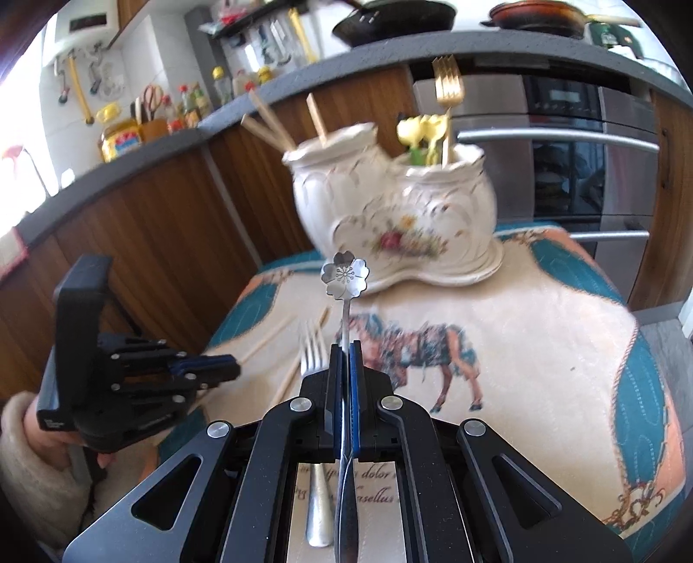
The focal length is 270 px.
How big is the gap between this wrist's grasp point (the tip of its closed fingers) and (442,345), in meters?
0.10

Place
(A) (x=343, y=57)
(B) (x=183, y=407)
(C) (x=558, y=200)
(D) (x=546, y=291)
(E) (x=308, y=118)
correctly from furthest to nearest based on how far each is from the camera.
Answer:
(C) (x=558, y=200)
(E) (x=308, y=118)
(A) (x=343, y=57)
(D) (x=546, y=291)
(B) (x=183, y=407)

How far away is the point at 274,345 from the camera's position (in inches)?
9.79

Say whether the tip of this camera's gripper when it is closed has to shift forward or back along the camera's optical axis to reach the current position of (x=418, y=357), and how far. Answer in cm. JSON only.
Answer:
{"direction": "forward", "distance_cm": 6.2}

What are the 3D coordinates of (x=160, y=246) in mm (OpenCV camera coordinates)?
(-357, -75, 416)

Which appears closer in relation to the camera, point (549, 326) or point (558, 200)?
point (549, 326)

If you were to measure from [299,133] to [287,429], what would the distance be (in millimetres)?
522

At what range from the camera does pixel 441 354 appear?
0.19 m

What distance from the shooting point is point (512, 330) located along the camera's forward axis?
0.576 feet

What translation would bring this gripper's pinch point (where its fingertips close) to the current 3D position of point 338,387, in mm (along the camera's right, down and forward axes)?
(-4, 0, -38)

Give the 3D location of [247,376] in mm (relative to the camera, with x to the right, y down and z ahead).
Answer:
(-92, 83, 225)

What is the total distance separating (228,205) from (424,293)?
54.4cm

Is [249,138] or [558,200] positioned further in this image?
[558,200]

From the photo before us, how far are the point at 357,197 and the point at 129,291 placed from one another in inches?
16.67

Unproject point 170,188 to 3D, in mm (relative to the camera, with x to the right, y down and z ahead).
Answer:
(-361, -200, 432)

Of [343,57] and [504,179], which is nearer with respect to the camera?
[343,57]

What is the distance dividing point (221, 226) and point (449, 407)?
0.60 m

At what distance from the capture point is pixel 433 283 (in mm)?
227

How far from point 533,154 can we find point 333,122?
385 millimetres

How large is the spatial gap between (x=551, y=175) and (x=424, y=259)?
1.49m

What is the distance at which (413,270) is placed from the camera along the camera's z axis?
0.24 meters

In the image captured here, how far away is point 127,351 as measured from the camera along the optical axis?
0.16 metres

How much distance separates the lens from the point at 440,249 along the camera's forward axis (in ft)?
0.66

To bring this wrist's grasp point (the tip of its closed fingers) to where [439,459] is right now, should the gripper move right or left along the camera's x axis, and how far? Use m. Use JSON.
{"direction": "right", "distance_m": 0.022}

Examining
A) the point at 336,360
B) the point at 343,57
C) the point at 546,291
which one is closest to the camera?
the point at 336,360

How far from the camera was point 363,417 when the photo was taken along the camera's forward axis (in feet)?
0.25

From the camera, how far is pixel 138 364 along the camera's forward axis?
162mm
